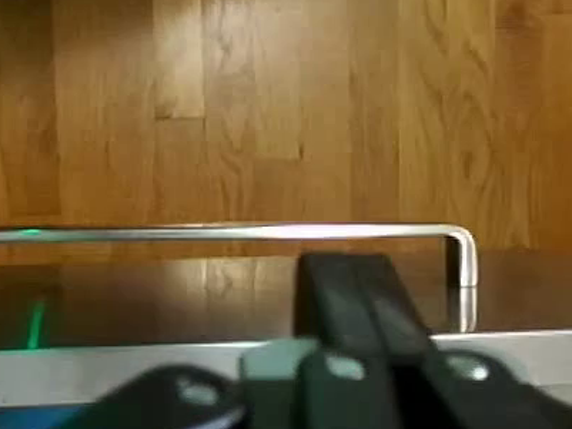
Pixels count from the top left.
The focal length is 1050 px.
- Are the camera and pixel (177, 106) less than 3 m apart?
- Yes
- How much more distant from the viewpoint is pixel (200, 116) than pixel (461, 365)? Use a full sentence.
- Along the optical axis, pixel (200, 116) lies beyond pixel (461, 365) by 1.07 m.
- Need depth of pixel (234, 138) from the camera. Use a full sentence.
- In camera coordinates, pixel (234, 138) has a depth of 1.22 m.
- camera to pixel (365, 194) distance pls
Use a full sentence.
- Along the camera's viewing axis, pixel (365, 194) is 1.25 m out.
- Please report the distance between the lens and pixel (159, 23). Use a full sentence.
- The z-distance from the camera to pixel (159, 23) is 1.19 m.
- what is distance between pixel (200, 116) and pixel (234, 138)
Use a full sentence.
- As the crow flies, pixel (200, 116) to pixel (234, 138) is 0.05 m.
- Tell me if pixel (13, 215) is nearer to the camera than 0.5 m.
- No
